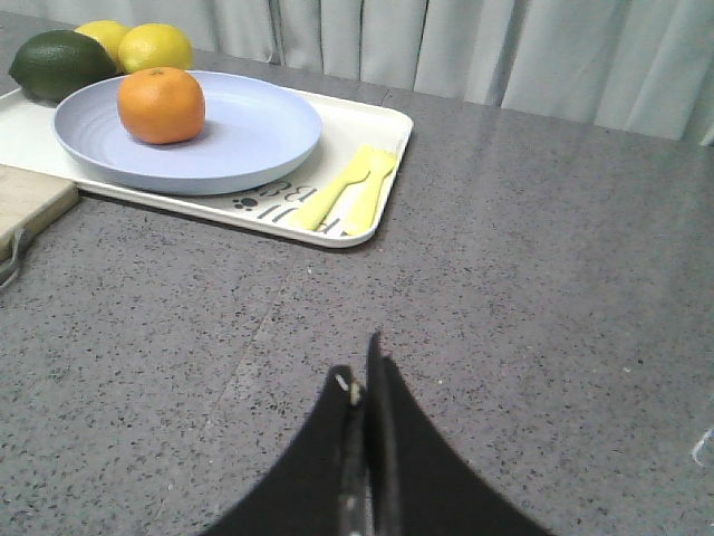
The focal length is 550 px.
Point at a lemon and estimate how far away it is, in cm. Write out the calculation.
Pixel: (150, 45)
Edges: (118, 50), (191, 44)
Apparent span = sqrt((191 - 118)^2 + (50 - 44)^2) = 73 px
Physical span: about 7.4 cm
Distance = focal length * physical span / apparent span = 550 * 7.4 / 73 = 55.8 cm
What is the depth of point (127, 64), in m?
0.56
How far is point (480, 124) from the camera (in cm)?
63.5
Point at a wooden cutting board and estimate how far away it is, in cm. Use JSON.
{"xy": [34, 198], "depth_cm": 38.6}
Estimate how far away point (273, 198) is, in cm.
45.0
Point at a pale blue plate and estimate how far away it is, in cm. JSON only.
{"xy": [261, 133], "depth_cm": 54.5}
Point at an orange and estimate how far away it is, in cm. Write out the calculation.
Pixel: (160, 99)
Edges: (161, 67), (161, 143)
Apparent span = 143 - 67 = 76 px
Physical span: about 6.3 cm
Distance = focal length * physical span / apparent span = 550 * 6.3 / 76 = 45.6 cm
